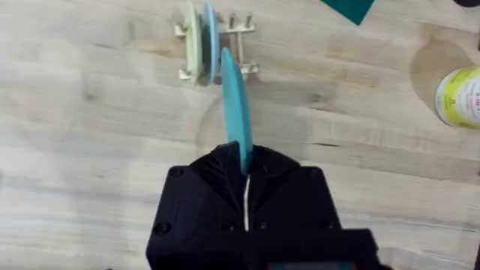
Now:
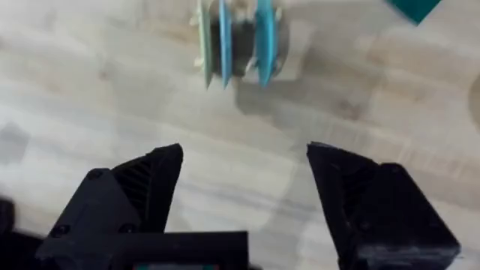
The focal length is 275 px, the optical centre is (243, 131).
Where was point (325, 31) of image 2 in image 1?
[289, 37]
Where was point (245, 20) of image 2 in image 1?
[224, 31]
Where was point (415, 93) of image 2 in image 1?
[370, 80]
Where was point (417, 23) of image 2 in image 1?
[358, 23]
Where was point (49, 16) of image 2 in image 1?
[35, 46]
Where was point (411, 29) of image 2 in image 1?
[355, 28]
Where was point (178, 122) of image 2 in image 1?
[167, 134]
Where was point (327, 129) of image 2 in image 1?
[305, 121]
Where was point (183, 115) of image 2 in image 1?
[171, 126]
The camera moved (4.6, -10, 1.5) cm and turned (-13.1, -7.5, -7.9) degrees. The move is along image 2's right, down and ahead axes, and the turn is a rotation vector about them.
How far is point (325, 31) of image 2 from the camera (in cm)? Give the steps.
Same point in image 1: (289, 37)
Lens distortion: small
Corrected for the turn = (289, 37) rotated by (13.1, 7.5, 7.9) degrees = (354, -34)
Shift in y = -34 - 31 = -65 px
Pixels from centre = -34 - 131 = -165 px
Depth = (focal length * move down - pixels from centre * move ahead) / shift = (275 * (-10) - (-165) * 1.5) / (-65) = (-2750 - (-247.5)) / (-65) = -2502.5 / (-65) = 38.5 cm
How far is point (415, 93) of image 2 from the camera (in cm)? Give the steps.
Same point in image 1: (370, 80)
Lens distortion: small
Corrected for the turn = (370, 80) rotated by (13.1, 7.5, 7.9) degrees = (439, 28)
Shift in y = 28 - 93 = -65 px
Pixels from centre = 28 - 131 = -103 px
Depth = (focal length * move down - pixels from centre * move ahead) / shift = (275 * (-10) - (-103) * 1.5) / (-65) = (-2750 - (-154.5)) / (-65) = -2595.5 / (-65) = 39.9 cm
